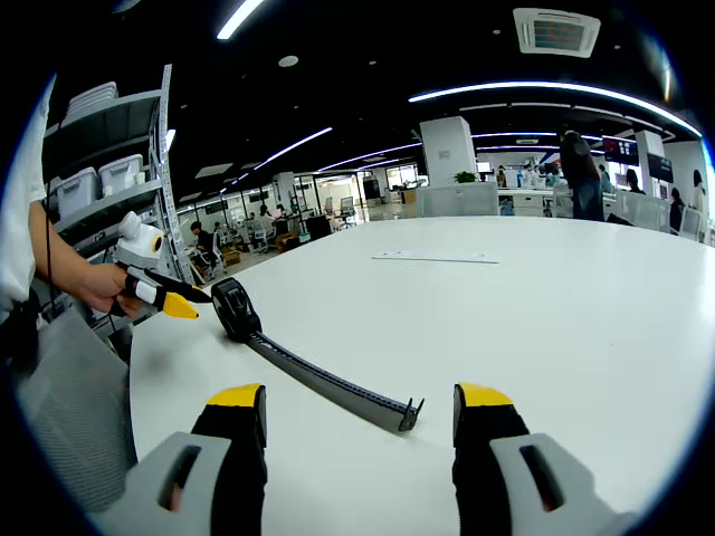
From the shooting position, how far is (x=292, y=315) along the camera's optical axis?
355 millimetres

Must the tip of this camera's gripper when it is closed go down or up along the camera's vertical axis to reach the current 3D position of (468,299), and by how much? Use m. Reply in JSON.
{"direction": "up", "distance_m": 0.028}

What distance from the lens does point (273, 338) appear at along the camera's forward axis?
0.967ft

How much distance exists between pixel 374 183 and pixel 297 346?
5204mm

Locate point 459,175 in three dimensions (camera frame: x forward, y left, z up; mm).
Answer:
(3161, -1495, 1511)

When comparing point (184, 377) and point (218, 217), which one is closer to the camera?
point (184, 377)

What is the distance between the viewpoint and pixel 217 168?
4.173 metres

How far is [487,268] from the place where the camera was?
0.385 m

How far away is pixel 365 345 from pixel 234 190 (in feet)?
19.485

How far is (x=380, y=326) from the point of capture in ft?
0.927

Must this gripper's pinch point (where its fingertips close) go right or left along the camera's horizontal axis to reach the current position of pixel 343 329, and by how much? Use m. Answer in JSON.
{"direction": "left", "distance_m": 0.027}

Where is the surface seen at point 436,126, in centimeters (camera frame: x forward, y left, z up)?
(430.2, -165.2, 328.2)

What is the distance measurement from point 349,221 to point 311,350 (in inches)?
191.55

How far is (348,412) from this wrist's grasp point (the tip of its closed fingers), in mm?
66

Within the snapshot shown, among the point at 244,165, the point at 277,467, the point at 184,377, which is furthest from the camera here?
the point at 244,165

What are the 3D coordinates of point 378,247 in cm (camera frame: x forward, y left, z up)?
(66.5, -4.7, 7.8)

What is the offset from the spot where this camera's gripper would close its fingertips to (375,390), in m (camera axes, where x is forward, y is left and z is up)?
(0.062, -0.008, -0.038)

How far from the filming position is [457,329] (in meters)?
0.243

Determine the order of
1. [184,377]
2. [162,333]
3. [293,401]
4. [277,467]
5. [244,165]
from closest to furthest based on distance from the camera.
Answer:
[277,467], [293,401], [184,377], [162,333], [244,165]

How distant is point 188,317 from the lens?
0.766 ft

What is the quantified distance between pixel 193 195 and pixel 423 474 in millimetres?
6199

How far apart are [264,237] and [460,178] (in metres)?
4.147

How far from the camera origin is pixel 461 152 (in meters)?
4.263

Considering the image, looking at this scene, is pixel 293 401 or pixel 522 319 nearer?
pixel 293 401

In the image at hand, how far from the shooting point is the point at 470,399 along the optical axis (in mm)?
115

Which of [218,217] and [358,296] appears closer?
[358,296]

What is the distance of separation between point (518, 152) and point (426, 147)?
2.714 meters
